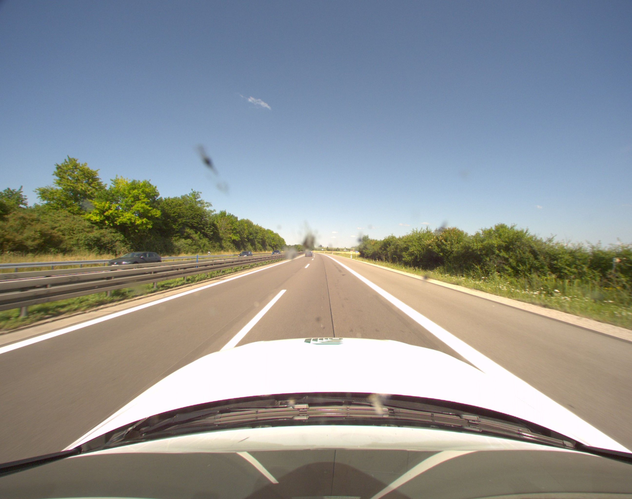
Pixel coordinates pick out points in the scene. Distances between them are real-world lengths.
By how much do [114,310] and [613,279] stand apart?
1504 cm

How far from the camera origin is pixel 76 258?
23.1 m

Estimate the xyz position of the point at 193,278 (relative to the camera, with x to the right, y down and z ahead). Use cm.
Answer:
(-648, 151, 1206)

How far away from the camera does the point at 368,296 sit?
7.65m

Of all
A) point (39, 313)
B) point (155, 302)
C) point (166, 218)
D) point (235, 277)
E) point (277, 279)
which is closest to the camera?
point (39, 313)

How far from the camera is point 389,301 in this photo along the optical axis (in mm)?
6924

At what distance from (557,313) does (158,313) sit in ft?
31.5

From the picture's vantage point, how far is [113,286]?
702cm

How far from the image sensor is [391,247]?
28.9 metres

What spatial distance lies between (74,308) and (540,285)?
15.1 metres

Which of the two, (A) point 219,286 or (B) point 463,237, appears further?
(B) point 463,237

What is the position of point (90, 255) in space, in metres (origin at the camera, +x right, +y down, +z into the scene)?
(-23.95, 0.79, 24.59)

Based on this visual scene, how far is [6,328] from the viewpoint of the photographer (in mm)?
4671

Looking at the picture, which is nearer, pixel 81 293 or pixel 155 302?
pixel 81 293

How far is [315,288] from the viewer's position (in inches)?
369

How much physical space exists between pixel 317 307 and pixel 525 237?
1086 cm

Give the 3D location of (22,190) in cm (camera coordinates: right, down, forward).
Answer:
(-4801, -922, 3806)

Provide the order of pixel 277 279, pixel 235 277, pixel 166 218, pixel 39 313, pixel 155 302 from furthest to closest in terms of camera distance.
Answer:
1. pixel 166 218
2. pixel 235 277
3. pixel 277 279
4. pixel 155 302
5. pixel 39 313

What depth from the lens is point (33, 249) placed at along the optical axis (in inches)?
792

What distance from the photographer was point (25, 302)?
4952 mm

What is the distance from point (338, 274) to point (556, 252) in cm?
995

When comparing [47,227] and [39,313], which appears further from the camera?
[47,227]

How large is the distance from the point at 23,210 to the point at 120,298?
98.1 feet
